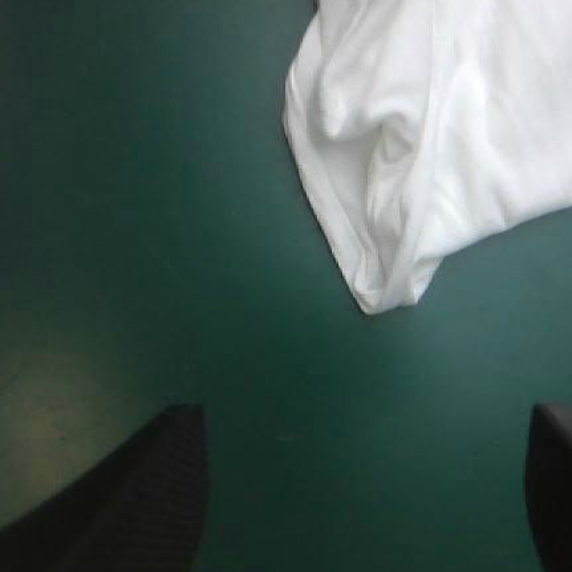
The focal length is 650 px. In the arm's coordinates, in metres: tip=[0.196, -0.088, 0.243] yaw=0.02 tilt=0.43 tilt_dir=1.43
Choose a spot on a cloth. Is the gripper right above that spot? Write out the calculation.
Cloth: at (453, 117)
Spot straight below the gripper: (343, 375)
Gap right in the picture ≈ 0.048 m
Gap up in the picture ≈ 0.106 m
Picture right, in the arm's axes = (cos(yaw), sin(yaw)) = (cos(0.02), sin(0.02)) = (1.000, 0.020)
Picture up, in the arm's axes = (-sin(yaw), cos(yaw)) = (-0.020, 1.000)
Move = gap right * picture right + gap up * picture up = 0.048 * (1.000, 0.020) + 0.106 * (-0.020, 1.000) = (0.046, 0.107) m
Goal = tip + move = (0.196, -0.088) + (0.046, 0.107) = (0.242, 0.019) m
Distance to move = sqrt(0.046^2 + 0.107^2) = 0.116 m
Lined up (within 0.02 m)? 0.116 >= 0.02, so no
